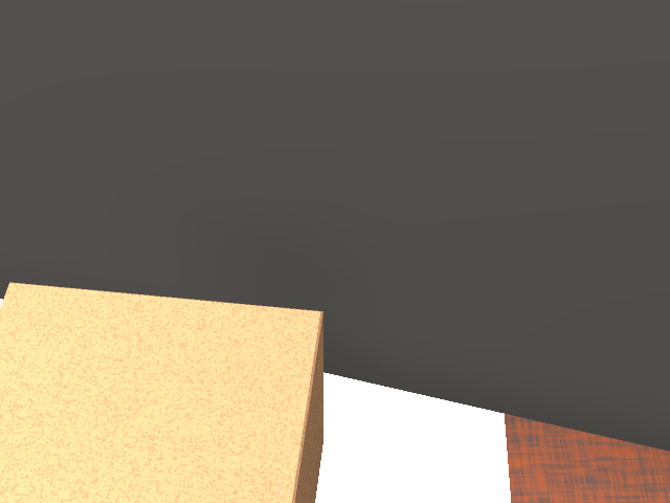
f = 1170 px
I'd like the distance from the camera to the surface at (536,159).
35 centimetres
I'd like the distance from the camera to the surface at (156,289).
45 centimetres
I'd like the distance from the camera to the surface at (264,299).
44 centimetres
I'd like the distance from the camera to the surface at (244,393).
36 centimetres
I'd like the distance from the camera to the surface at (87,326).
38 centimetres
I'd like the distance from the camera to the surface at (206,293).
45 centimetres
Depth to the surface at (32,321), please.
38 centimetres
